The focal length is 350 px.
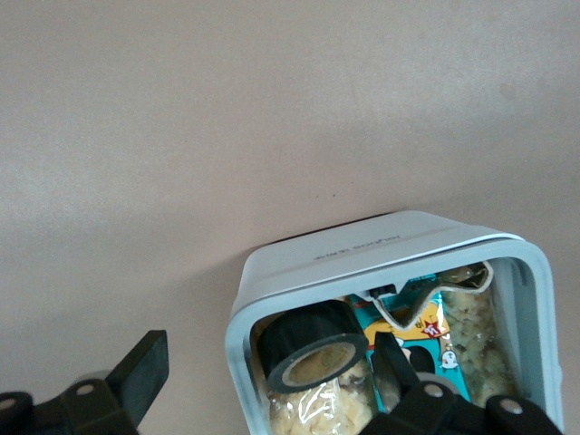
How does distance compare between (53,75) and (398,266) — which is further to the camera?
(53,75)

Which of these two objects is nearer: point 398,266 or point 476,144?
point 398,266

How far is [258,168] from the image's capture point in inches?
10.08

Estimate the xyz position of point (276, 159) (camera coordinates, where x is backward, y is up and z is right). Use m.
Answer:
(-0.256, 0.045, -0.012)

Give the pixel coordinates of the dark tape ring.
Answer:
(313, 350)

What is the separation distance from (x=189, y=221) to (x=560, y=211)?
0.292 metres

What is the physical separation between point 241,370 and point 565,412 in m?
0.328

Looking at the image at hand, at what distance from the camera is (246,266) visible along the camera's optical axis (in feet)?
0.735

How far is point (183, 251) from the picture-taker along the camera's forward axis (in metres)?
0.262

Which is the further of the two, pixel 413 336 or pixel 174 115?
pixel 174 115

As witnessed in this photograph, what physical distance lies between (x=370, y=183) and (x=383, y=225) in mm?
46

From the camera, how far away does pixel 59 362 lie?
0.269 m

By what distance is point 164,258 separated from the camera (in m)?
0.262

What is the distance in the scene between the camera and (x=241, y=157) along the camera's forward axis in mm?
254

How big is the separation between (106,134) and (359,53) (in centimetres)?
18.7

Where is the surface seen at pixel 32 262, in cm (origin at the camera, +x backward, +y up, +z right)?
(-25.5, -3.0, -19.1)

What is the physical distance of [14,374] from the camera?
26.8 cm

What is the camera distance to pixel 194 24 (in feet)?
0.776
